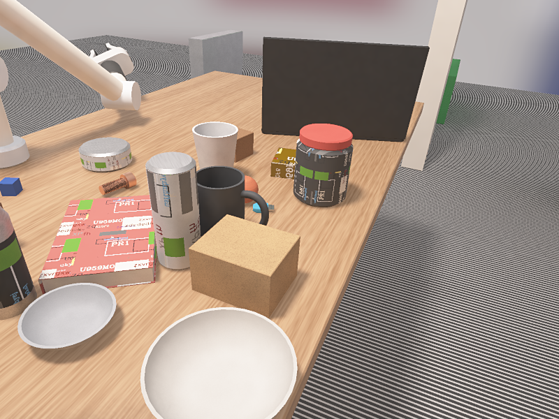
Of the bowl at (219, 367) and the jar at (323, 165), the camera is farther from the jar.
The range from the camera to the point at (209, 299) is forty-four centimetres.
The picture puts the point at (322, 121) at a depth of eighty-six centimetres.
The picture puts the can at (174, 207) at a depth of forty-three centimetres.
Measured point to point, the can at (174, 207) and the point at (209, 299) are eleven centimetres apart.
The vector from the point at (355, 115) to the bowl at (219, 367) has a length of sixty-four centimetres.
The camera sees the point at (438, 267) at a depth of one hundred fifty-two centimetres.
